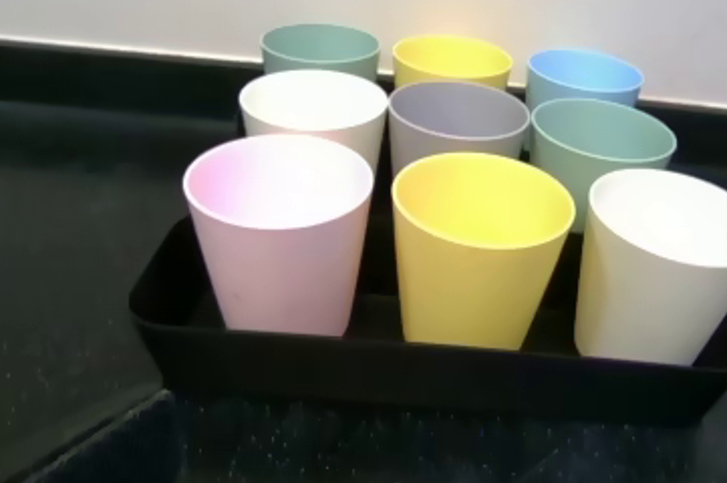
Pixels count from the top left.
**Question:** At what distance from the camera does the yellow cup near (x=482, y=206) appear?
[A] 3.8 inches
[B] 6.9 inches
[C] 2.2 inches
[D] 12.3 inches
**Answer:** D

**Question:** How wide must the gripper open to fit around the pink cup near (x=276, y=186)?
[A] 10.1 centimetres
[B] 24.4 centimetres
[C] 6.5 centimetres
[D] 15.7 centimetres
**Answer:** C

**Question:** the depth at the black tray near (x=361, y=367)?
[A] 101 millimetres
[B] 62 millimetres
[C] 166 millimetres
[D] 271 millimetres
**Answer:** D

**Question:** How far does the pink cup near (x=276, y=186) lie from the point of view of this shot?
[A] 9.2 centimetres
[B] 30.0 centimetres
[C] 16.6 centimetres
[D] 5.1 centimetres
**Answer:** B

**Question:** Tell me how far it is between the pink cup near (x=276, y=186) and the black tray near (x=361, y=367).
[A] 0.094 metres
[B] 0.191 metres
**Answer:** A

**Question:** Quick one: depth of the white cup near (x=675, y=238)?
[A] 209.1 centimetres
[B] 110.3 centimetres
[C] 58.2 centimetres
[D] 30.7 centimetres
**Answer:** D

